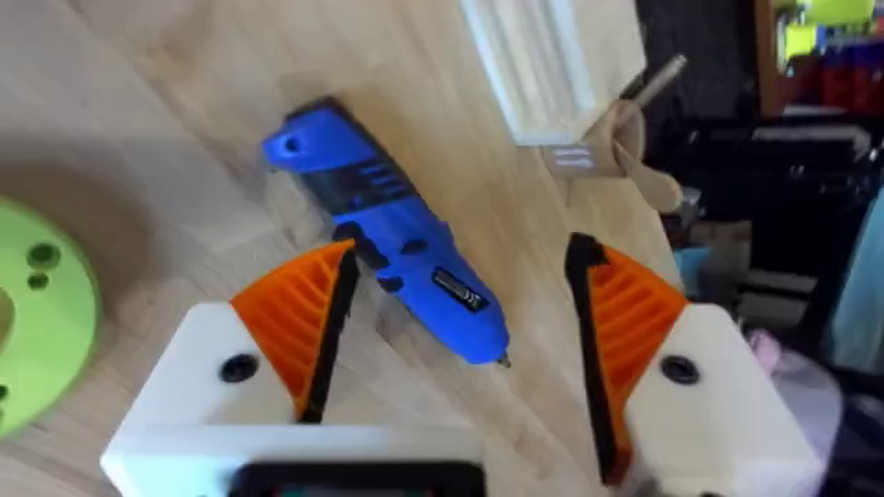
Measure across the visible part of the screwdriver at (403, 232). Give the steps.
Actual size ~ 4.4 cm
Edges: (368, 264), (429, 210)
Apparent size = sqrt((429 - 368)**2 + (264 - 210)**2) = 81 px
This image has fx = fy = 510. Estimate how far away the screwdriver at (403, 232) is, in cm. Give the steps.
Distance = focal length * actual size / apparent size = 510 * 4.4 / 81 = 27.7 cm
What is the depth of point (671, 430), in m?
0.10
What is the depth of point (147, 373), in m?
0.23
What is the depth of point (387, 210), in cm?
26.4
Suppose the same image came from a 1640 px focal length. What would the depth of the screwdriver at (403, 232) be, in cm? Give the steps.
Distance = focal length * actual size / apparent size = 1640 * 4.4 / 81 = 89.1 cm
